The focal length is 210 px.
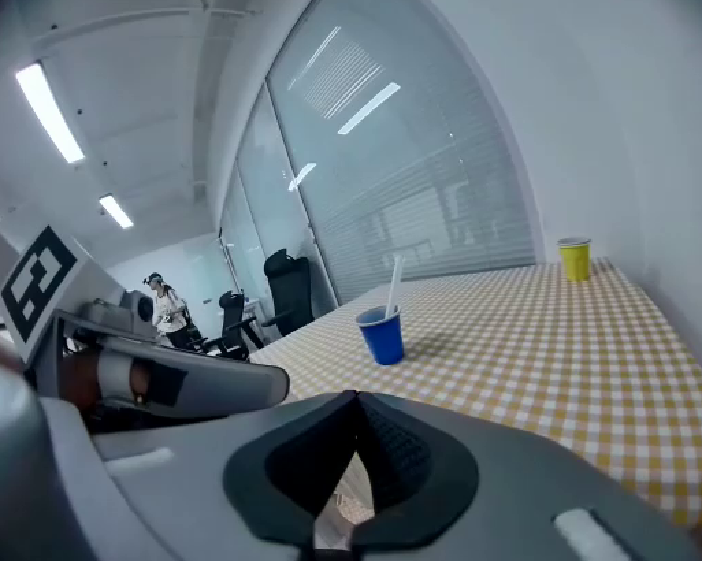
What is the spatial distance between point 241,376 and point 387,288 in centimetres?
74.2

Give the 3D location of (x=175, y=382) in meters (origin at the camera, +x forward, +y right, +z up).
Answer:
(0.079, -0.088, -0.049)

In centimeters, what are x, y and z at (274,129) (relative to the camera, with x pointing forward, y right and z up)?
(124.6, -54.1, 106.7)

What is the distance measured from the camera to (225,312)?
2159 millimetres

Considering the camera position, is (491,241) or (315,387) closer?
(315,387)

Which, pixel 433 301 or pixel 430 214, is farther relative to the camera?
pixel 430 214

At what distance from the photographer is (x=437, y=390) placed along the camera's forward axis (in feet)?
0.661

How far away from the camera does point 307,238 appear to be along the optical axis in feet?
4.397

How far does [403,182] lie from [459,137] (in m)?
0.254

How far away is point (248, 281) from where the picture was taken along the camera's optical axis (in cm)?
321.2

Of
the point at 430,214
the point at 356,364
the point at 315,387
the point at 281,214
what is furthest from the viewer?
the point at 281,214

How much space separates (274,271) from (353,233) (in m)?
0.780

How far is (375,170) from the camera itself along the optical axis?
2.604ft

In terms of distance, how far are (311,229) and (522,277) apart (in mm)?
1113

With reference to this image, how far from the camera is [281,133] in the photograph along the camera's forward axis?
118.5cm

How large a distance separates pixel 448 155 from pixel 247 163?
1972 millimetres

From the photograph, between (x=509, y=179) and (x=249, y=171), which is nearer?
(x=509, y=179)

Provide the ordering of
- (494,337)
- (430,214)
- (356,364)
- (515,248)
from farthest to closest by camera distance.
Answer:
(430,214) > (515,248) > (356,364) > (494,337)

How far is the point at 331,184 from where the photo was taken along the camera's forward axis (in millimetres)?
1012

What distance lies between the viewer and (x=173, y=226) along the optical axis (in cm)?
374.1

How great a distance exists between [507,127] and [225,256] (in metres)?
5.263

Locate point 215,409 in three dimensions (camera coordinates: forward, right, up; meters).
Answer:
(0.085, -0.071, -0.066)

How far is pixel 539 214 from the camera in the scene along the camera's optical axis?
41.2 centimetres
